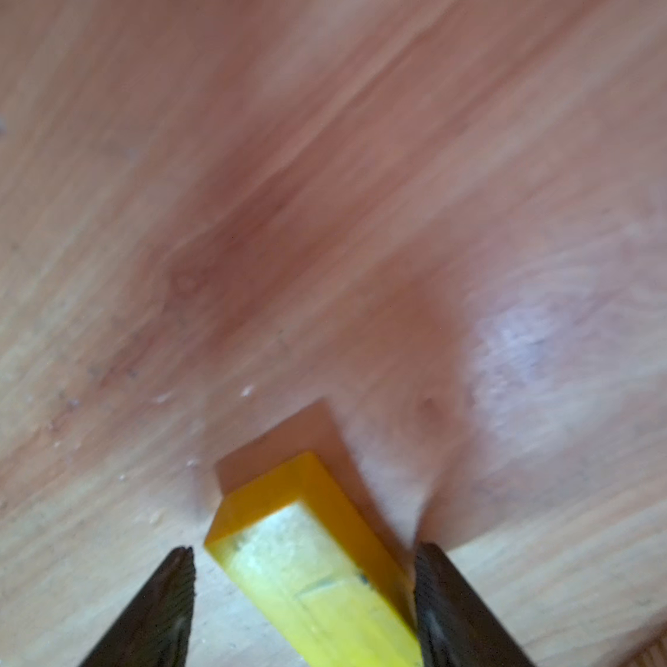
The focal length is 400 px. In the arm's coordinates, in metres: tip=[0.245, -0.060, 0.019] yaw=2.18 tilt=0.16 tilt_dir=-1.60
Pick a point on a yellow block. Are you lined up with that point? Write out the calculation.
Yellow block: pixel (292, 544)
Where the gripper would land: (309, 569)
Offset right in the image ≈ -0.004 m
Offset up in the image ≈ 0.012 m
Image right, in the arm's axes = (cos(yaw), sin(yaw)) = (cos(2.18), sin(2.18)) = (-0.572, 0.820)
Image up, in the arm's axes = (-sin(yaw), cos(yaw)) = (-0.820, -0.572)
Move = offset right * image right + offset up * image up = -0.004 * (-0.572, 0.820) + 0.012 * (-0.820, -0.572) = (-0.008, -0.010) m
Goal = tip + move = (0.245, -0.060) + (-0.008, -0.010) = (0.237, -0.070) m
Distance to move = sqrt((-0.008)^2 + (-0.010)^2) = 0.013 m
Lined up (within 0.02 m)? 0.013 < 0.02, so yes
